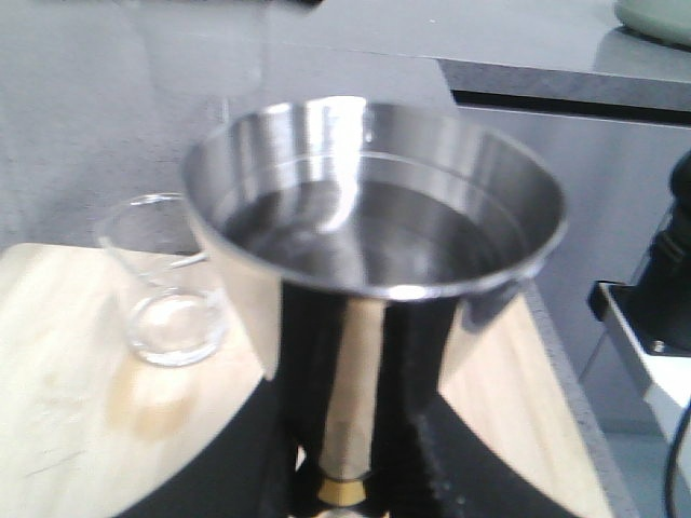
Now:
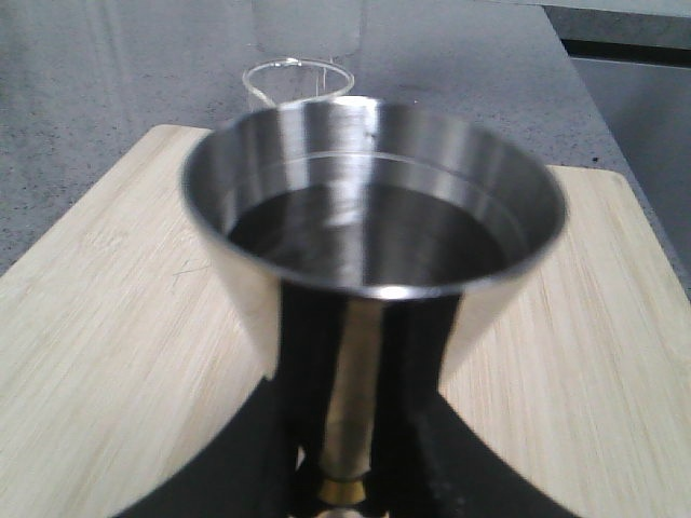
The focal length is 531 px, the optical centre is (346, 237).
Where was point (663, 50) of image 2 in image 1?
[550, 100]
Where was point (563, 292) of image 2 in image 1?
hidden
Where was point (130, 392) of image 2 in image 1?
out of view
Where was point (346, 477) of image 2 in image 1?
moved
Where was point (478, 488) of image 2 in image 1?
on the gripper
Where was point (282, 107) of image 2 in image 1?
moved
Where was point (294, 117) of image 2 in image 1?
moved
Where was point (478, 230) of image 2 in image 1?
moved
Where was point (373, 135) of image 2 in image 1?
moved
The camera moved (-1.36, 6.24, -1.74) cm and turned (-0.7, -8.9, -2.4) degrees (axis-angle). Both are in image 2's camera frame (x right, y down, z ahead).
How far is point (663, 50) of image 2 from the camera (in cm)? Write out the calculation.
Match in image 1: (550, 100)
Lens distortion: small
Corrected for the turn = (550, 100) rotated by (0.7, 8.9, 2.4) degrees = (659, 93)
Parallax in y = 93 - 50 = 43 px
Pixels from centre = 93 - 237 = -144 px
Depth = (focal length × move down - pixels from centre × move ahead) / parallax = (531 × 6.24 - (-144) × (-1.74)) / 43 = (3313.44 - 250.56) / 43 = 3062.88 / 43 = 71.2 cm
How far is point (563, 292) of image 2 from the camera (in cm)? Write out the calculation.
Match in image 1: hidden, so can't triangulate
Depth by eye ≈ 22.4 cm
